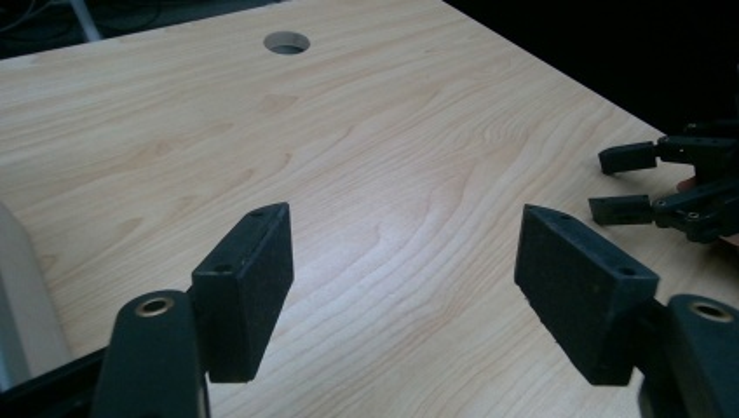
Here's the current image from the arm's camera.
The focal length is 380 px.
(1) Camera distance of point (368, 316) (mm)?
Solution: 232
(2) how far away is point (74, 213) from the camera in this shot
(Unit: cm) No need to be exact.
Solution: 25
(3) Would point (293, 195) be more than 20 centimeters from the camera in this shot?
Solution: yes
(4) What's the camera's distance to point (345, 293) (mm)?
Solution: 240
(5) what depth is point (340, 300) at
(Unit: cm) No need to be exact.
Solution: 24
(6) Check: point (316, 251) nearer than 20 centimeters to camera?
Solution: no
